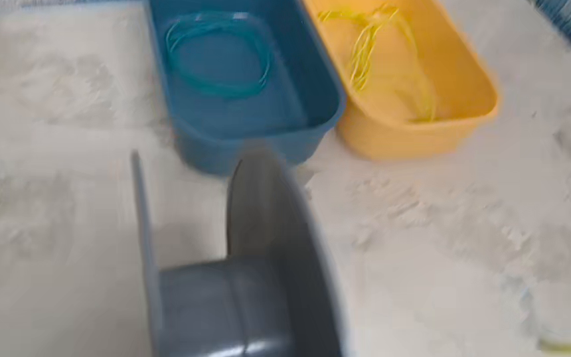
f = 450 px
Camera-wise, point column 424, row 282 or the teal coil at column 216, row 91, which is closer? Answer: Point column 424, row 282 is closest.
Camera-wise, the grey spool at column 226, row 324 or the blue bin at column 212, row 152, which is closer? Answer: The grey spool is closest.
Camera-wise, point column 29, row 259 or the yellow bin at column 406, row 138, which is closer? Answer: Point column 29, row 259 is closest.
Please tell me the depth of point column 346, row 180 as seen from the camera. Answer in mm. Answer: I'd say 453 mm.
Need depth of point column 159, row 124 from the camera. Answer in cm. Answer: The camera is 44.0 cm from point column 159, row 124.
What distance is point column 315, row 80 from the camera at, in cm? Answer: About 46.3 cm.
